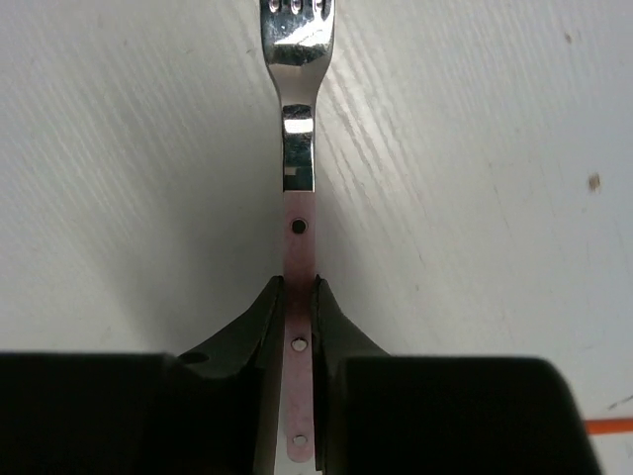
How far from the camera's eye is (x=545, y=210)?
15.4 cm

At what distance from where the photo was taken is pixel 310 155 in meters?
0.13

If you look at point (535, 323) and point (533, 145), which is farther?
point (535, 323)

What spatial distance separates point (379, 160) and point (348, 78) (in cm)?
3.1

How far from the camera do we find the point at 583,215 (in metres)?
0.16

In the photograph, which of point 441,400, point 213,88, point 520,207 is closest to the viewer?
point 441,400

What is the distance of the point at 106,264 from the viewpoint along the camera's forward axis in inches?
5.84

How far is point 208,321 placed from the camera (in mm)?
158

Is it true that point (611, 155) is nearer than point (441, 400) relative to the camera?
No

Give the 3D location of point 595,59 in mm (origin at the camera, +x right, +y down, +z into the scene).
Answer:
(102, -67, 139)

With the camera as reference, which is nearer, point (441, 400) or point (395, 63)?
point (441, 400)

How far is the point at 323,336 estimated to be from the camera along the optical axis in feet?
0.29

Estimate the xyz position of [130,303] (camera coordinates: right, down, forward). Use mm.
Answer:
(-74, 24, 153)

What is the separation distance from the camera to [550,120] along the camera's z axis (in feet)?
0.47

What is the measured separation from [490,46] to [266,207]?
0.323 ft

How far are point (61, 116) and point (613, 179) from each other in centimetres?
20.9

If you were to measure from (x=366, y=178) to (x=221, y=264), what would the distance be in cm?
6.5

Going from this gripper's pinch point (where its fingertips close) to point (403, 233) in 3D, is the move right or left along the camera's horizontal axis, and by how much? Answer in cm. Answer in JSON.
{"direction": "right", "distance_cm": 4.0}

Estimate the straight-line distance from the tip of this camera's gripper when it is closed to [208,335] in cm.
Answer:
4.5

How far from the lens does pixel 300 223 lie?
0.14 meters

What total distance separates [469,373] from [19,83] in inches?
6.36

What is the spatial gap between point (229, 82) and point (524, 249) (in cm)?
13.2

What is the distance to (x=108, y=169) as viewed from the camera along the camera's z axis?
0.454ft

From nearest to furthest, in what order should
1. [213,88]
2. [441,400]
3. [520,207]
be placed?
[441,400] < [213,88] < [520,207]

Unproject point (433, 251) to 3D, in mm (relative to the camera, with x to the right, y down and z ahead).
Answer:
(47, 3, 156)

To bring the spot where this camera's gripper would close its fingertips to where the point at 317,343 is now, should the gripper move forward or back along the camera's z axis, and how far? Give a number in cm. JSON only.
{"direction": "back", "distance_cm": 6.5}

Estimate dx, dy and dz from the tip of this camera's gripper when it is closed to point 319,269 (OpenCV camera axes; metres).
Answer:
(0.008, -0.006, 0.005)
